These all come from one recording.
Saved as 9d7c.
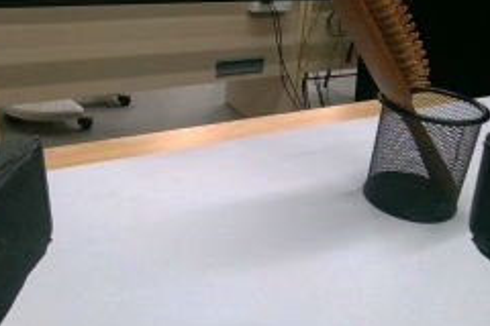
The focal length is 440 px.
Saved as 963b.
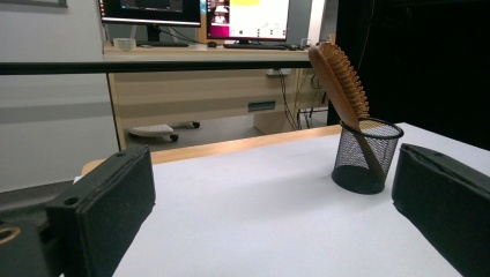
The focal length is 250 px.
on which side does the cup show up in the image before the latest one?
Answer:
Right.
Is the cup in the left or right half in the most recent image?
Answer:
Right.
